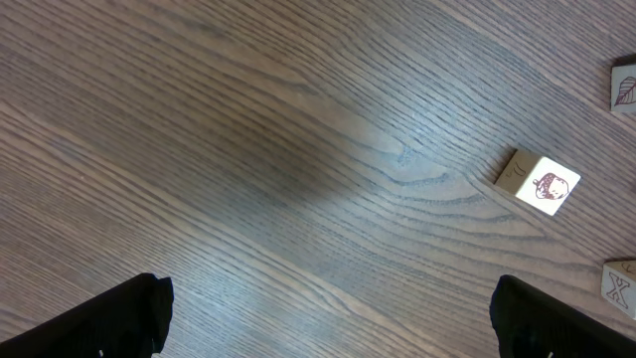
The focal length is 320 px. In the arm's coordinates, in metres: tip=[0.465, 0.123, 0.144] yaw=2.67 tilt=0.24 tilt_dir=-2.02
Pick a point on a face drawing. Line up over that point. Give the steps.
Face drawing: pixel (553, 189)
Going straight down, the gripper lands at: (319, 183)
Offset right in the image ≈ 0.151 m
Offset up in the image ≈ 0.006 m
Image right, in the arm's axes = (cos(yaw), sin(yaw)) = (cos(2.67), sin(2.67)) = (-0.891, 0.454)
Image up, in the arm's axes = (-sin(yaw), cos(yaw)) = (-0.454, -0.891)
Move = offset right · image right + offset up · image up = 0.151 · (-0.891, 0.454) + 0.006 · (-0.454, -0.891) = (-0.137, 0.063) m
New position = tip + move = (0.465, 0.123) + (-0.137, 0.063) = (0.328, 0.186) m
Distance to move = √((-0.137)² + 0.063²) = 0.151 m
Lined up already (within 0.02 m)? 0.151 ≥ 0.02, so no
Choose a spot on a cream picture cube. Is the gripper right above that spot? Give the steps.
Cream picture cube: pixel (535, 178)
Going straight down, the gripper lands at: (319, 183)
Offset right in the image ≈ 0.139 m
Offset up in the image ≈ 0.012 m
Image right, in the arm's axes = (cos(yaw), sin(yaw)) = (cos(2.67), sin(2.67)) = (-0.891, 0.454)
Image up, in the arm's axes = (-sin(yaw), cos(yaw)) = (-0.454, -0.891)
Move = offset right · image right + offset up · image up = 0.139 · (-0.891, 0.454) + 0.012 · (-0.454, -0.891) = (-0.129, 0.052) m
New position = tip + move = (0.465, 0.123) + (-0.129, 0.052) = (0.336, 0.175) m
Distance to move = √((-0.129)² + 0.052²) = 0.139 m
Lined up (within 0.02 m)? 0.139 ≥ 0.02, so no
